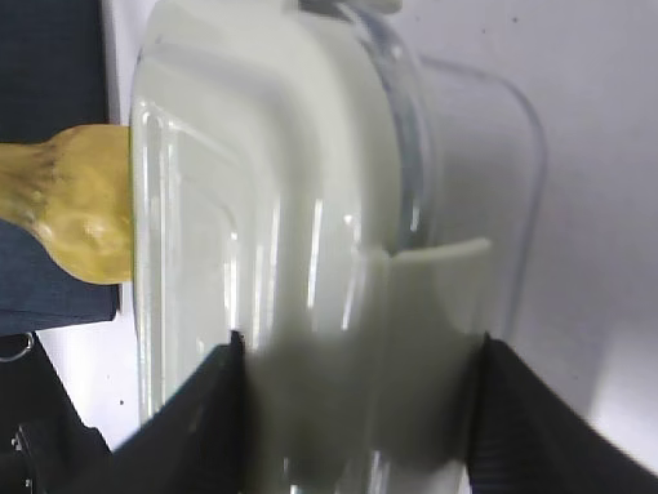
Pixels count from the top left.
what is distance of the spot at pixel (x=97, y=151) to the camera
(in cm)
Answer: Roughly 27 cm from the viewpoint.
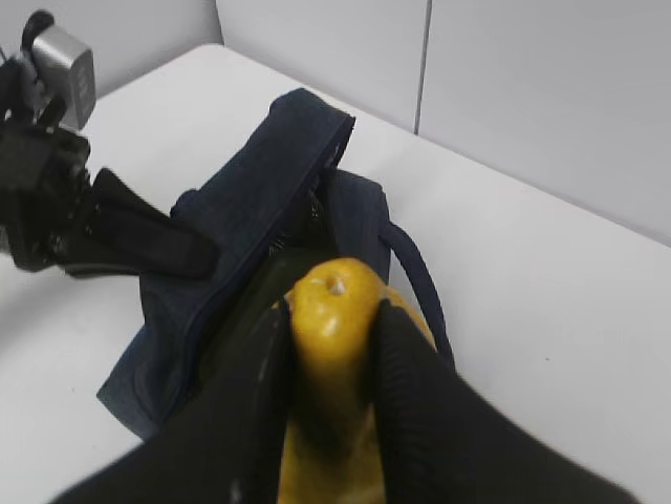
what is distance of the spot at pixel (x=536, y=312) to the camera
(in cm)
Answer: Roughly 45 cm from the viewpoint.
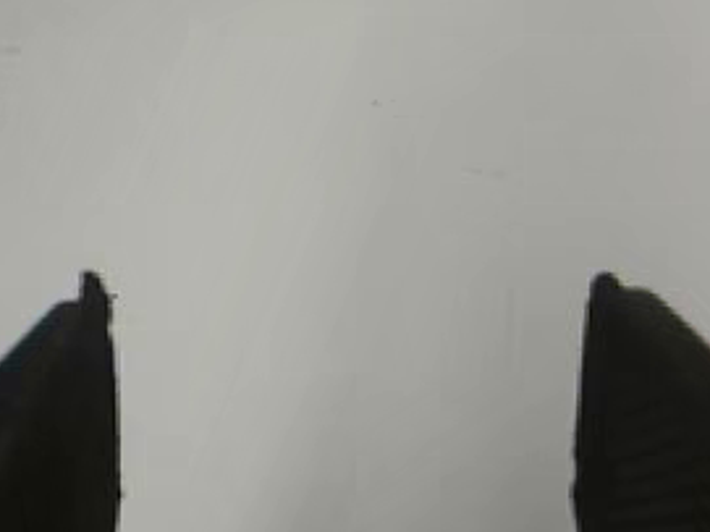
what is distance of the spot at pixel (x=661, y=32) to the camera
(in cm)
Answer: Roughly 42 cm from the viewpoint.
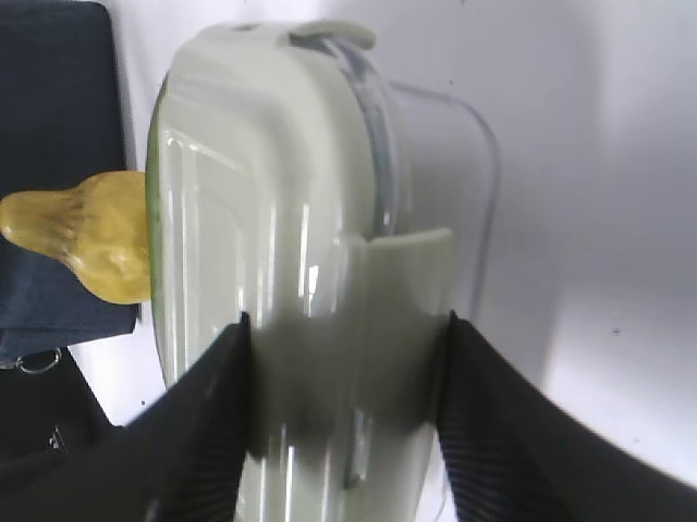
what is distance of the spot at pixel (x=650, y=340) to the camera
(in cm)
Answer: Roughly 11 cm from the viewpoint.
